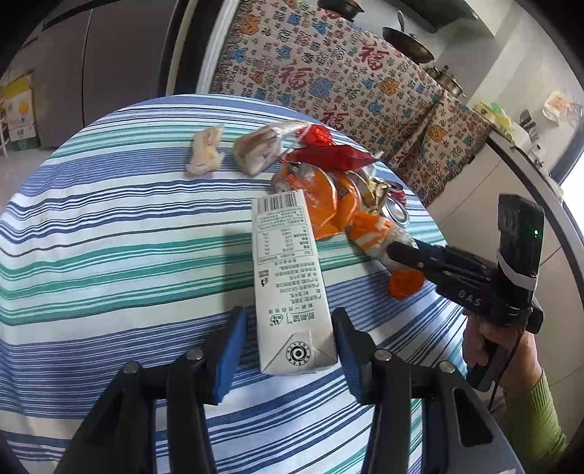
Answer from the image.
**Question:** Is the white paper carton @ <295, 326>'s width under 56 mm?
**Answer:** yes

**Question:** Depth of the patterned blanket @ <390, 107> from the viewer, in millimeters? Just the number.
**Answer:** 748

